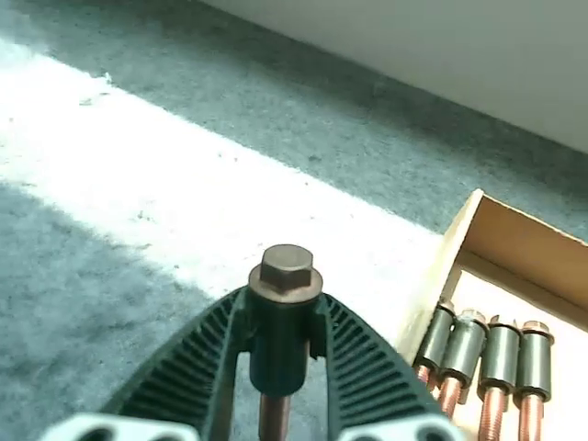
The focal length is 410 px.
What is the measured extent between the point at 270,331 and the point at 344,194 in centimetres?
21.6

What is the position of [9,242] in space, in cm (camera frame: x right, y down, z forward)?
(-17.0, 1.2, 24.0)

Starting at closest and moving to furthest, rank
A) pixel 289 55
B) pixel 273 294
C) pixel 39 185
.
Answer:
pixel 273 294 → pixel 39 185 → pixel 289 55

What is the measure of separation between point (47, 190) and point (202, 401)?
243 mm

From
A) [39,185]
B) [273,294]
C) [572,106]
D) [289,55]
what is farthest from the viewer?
[289,55]

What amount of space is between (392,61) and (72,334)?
38.4cm

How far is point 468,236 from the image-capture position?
0.290 metres

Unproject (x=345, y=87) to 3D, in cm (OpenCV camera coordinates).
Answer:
(4.2, -13.4, 41.9)

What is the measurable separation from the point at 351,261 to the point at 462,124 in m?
0.221

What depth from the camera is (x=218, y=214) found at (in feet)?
0.920

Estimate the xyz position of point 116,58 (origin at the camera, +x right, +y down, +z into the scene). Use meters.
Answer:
(-0.173, -0.149, 0.382)

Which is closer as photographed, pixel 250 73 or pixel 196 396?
pixel 196 396

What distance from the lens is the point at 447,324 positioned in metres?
0.235

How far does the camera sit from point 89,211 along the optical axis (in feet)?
0.866

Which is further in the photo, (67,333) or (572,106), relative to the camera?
(572,106)

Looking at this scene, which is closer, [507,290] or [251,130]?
[507,290]

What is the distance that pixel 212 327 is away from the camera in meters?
0.103

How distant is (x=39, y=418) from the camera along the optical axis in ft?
0.610

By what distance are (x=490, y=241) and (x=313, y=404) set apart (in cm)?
16.3

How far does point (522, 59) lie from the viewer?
38.3cm

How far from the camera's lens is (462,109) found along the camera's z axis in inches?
16.92

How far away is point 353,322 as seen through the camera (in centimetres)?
10.8

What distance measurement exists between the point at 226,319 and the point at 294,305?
0.71 inches
